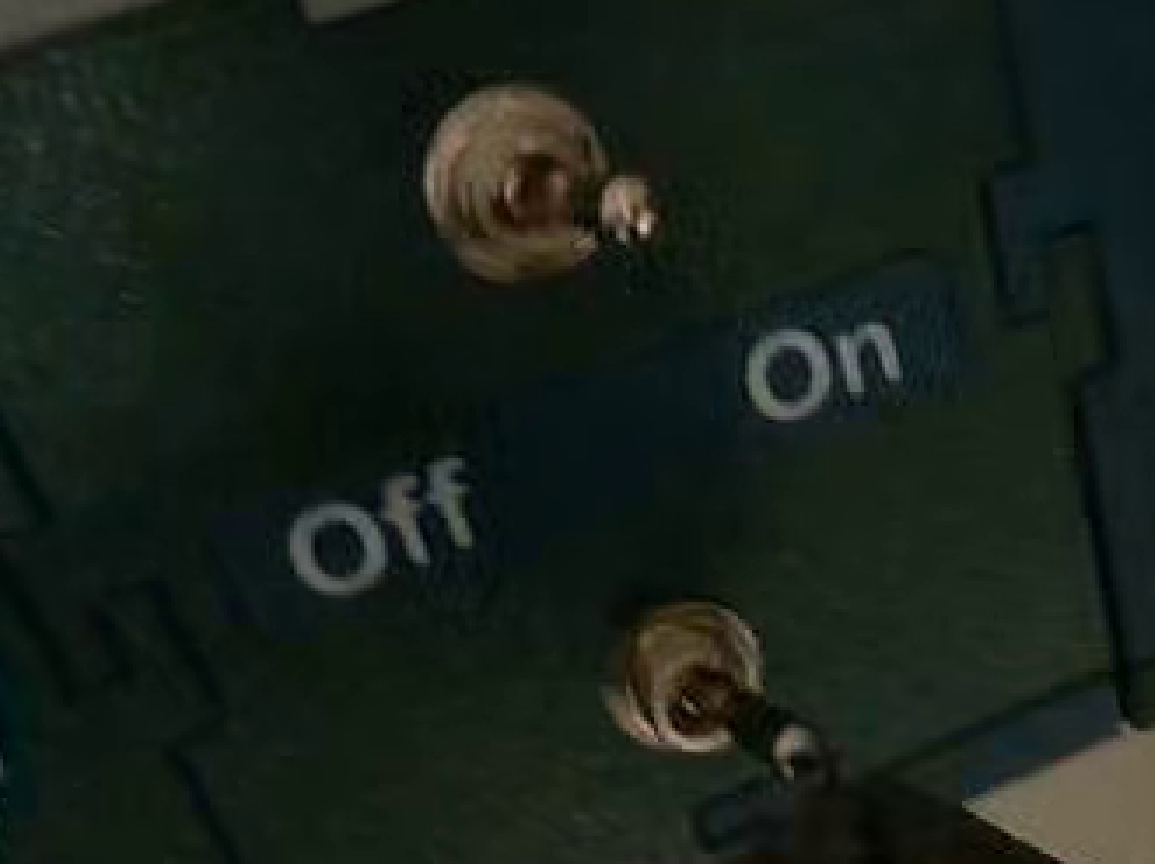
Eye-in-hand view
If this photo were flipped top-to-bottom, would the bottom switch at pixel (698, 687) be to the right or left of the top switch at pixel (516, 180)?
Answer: right
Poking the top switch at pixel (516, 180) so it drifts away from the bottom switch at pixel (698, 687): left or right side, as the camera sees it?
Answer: right
